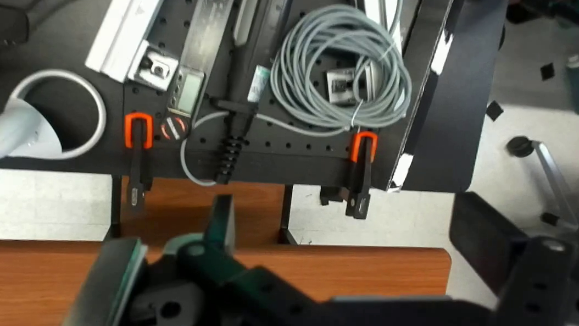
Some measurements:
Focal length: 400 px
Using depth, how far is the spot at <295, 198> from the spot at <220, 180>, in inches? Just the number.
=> 37.4
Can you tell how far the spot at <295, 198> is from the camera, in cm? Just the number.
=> 140.9
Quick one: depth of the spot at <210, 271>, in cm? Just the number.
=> 10.5
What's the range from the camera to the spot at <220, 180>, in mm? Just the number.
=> 471
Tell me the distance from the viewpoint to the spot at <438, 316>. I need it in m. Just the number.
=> 0.090
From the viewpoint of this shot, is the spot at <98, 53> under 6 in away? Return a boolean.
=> False
